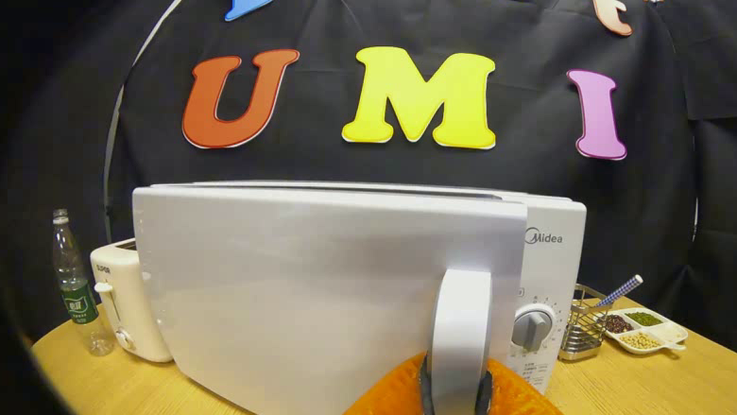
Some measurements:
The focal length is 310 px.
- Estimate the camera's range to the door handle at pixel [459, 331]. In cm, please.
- Approximately 9.2 cm.
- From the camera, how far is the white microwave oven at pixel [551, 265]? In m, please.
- It's 0.173 m away.
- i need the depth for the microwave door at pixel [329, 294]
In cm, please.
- About 12.6 cm from the camera.
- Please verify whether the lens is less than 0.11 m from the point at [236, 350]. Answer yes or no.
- No.
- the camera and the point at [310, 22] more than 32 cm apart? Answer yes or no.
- Yes.
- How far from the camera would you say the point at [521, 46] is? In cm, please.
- The camera is 60.5 cm from the point at [521, 46].
